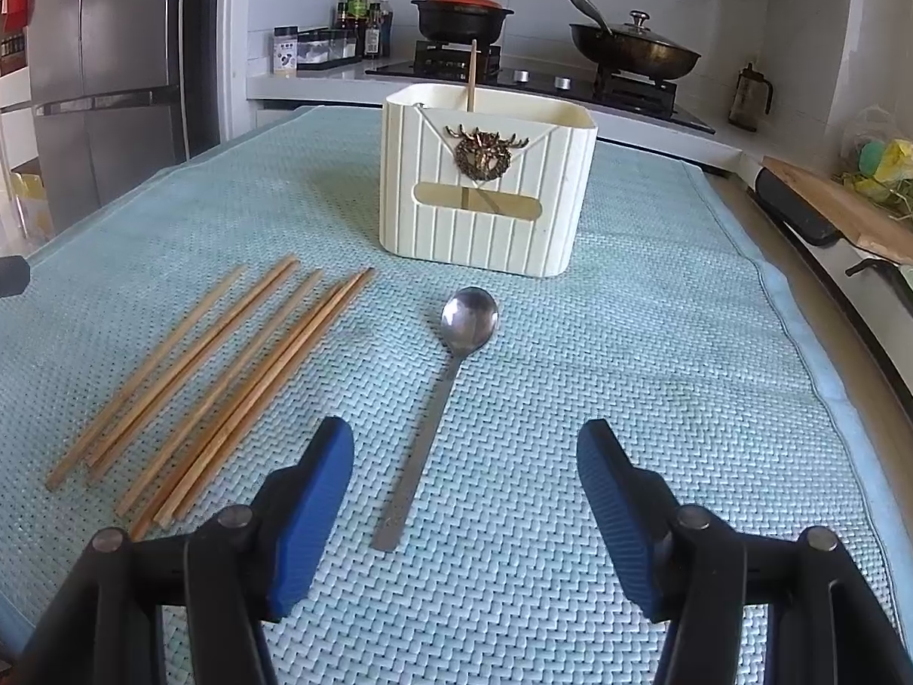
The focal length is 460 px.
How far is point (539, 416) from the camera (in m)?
0.250
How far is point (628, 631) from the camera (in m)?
0.147
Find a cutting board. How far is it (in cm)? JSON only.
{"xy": [853, 220], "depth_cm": 41.3}
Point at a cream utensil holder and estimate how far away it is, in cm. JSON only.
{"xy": [514, 224], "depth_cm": 34.7}
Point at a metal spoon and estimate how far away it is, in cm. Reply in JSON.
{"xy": [468, 315], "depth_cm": 28.9}
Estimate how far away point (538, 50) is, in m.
1.222
